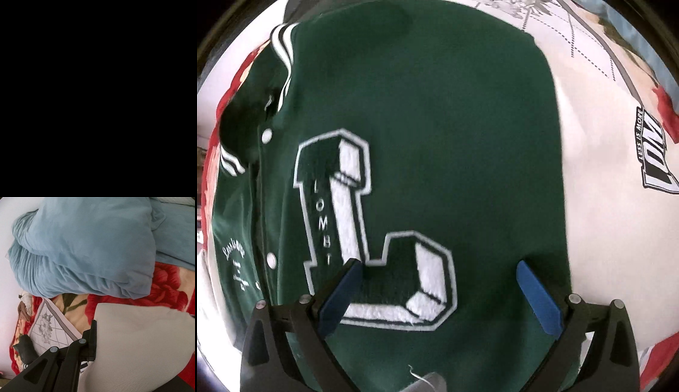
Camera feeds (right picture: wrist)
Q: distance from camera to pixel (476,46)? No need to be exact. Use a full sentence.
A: The z-distance from the camera to pixel (476,46) is 116 mm.
